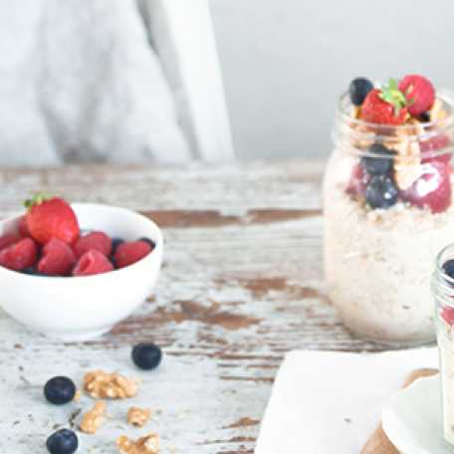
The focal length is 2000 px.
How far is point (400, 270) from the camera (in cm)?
106.4
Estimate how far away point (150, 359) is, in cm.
105.6
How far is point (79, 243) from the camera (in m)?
1.093
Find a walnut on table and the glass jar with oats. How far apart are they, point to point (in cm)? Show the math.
Walnut on table: at (109, 385), depth ≈ 103.5 cm
Glass jar with oats: at (393, 204), depth ≈ 106.2 cm
Offset across the image ≈ 17.5 cm
Depth offset = 106.2 - 103.5 = 2.7 cm
Distance = √(offset across the image² + depth offset²) = √(17.5² + 2.7²) = 17.7 cm
